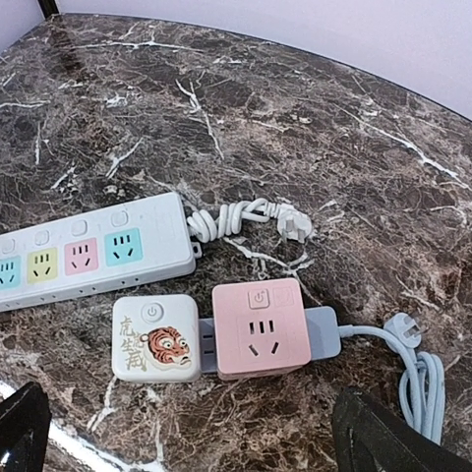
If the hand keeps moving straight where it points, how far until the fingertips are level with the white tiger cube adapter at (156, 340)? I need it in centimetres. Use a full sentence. Counting only the direction the gripper points, the white tiger cube adapter at (156, 340) is ahead of the jaw tips by 9.6 cm.
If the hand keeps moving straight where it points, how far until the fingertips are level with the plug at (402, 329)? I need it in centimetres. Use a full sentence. Counting only the direction the gripper points, the plug at (402, 329) is ahead of the jaw tips by 12.6 cm.
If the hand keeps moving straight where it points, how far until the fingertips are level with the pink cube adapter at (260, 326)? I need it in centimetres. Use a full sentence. Counting only the direction the gripper points, the pink cube adapter at (260, 326) is ahead of the jaw tips by 10.0 cm.
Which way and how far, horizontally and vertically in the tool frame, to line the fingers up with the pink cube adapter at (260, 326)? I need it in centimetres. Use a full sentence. It's 4.3 cm right and 5.3 cm down in the gripper's frame.
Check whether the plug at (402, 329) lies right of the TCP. yes
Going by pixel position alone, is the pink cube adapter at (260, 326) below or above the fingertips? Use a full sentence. The pink cube adapter at (260, 326) appears above the fingertips in the photo.
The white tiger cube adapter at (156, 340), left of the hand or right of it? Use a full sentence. With respect to the fingers, the white tiger cube adapter at (156, 340) is located on the left.
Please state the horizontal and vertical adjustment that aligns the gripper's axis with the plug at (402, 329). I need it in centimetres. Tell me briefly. It's 18.2 cm right and 9.1 cm down.
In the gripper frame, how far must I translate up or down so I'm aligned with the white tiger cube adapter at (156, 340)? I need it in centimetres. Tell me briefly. It's 6.1 cm down.
